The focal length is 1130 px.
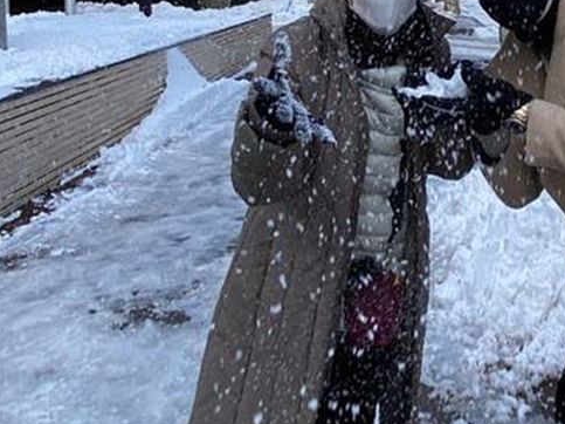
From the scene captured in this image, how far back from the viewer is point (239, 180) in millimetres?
2456

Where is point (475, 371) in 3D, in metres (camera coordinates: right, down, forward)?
(0.78, 0.65, 4.52)

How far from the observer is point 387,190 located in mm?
2692

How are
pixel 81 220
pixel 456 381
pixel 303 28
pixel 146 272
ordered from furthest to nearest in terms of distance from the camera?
pixel 81 220 → pixel 146 272 → pixel 456 381 → pixel 303 28

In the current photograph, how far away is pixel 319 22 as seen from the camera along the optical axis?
259 centimetres

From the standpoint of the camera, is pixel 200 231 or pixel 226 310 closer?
pixel 226 310

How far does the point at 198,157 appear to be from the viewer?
9.64m

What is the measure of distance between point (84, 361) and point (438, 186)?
3.35 metres

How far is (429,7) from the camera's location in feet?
8.87

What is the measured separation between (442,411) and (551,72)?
7.07 feet

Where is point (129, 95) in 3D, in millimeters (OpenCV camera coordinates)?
(-1364, -1055, 10677)

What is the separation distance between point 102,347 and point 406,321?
95.2 inches

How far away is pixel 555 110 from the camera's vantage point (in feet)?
6.97

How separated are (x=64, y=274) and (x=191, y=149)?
4058 millimetres

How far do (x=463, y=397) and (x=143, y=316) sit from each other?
173 cm

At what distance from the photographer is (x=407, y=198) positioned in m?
2.78

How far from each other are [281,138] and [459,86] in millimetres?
378

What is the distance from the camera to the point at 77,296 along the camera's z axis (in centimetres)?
571

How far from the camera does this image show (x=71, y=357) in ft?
16.0

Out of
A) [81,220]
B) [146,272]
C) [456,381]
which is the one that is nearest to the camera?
[456,381]

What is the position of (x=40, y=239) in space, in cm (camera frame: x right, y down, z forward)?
(-137, 16, 682)

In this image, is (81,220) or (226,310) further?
(81,220)

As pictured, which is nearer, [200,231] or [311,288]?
[311,288]
